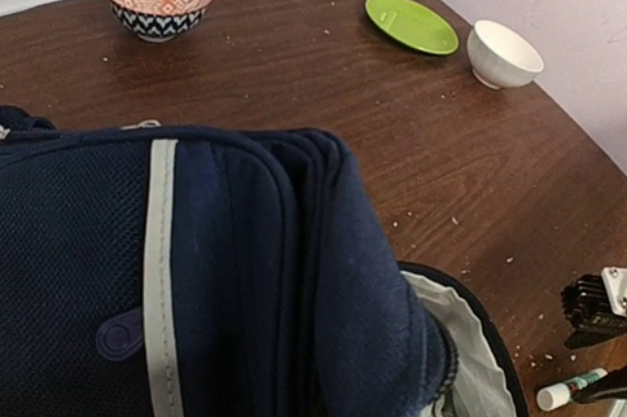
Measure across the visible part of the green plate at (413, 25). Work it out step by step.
Real size ≈ 15.4 cm
Edges: (366, 1), (458, 47)
Size in the image = √((458 − 366)² + (47 − 1)²) = 103 px
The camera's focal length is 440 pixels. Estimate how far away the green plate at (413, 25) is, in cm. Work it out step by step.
Depth = focal length × real size / size in the image = 440 × 15.4 / 103 = 65.8 cm
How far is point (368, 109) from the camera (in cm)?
47.4
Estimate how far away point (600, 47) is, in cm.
64.3
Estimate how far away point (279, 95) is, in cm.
43.9
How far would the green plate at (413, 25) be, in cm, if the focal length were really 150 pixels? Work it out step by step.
Depth = focal length × real size / size in the image = 150 × 15.4 / 103 = 22.4 cm
